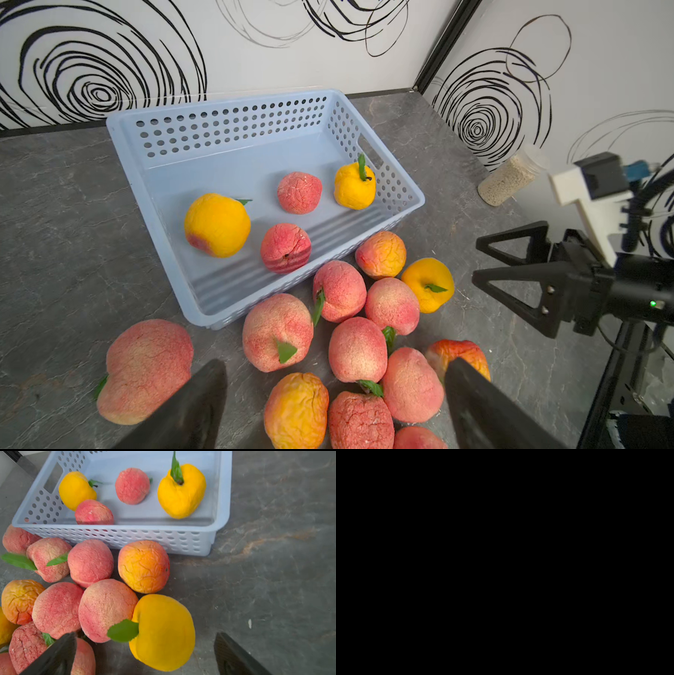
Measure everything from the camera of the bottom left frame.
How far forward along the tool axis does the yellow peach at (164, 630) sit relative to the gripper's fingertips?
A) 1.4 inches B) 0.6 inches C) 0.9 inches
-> A
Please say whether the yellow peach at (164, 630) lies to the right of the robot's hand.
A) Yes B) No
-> A
